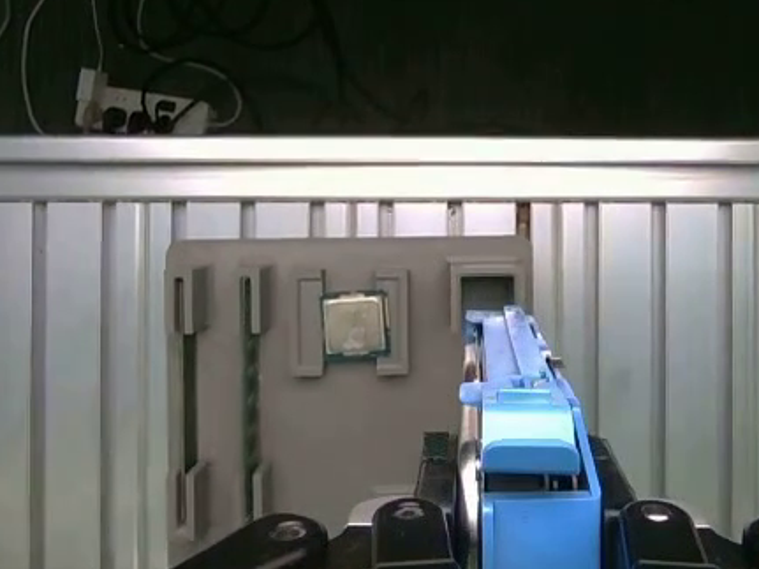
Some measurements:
Question: If a reach ended at the disk instead of the narrow green strip, which way must the arm go to fix it, right or left?
Answer: left

Question: If the narrow green strip is dragged toward the disk, which side of the narrow green strip trails, left or right?
Answer: left

Question: If the disk and the square processor chip located at <354, 328> swapped places, would the disk end up closer to the camera than it is now?
Answer: no

Question: With view-space z negative in front of the camera, would the disk or the narrow green strip have a z of greater magnitude? Answer the narrow green strip or the disk.
Answer: the narrow green strip

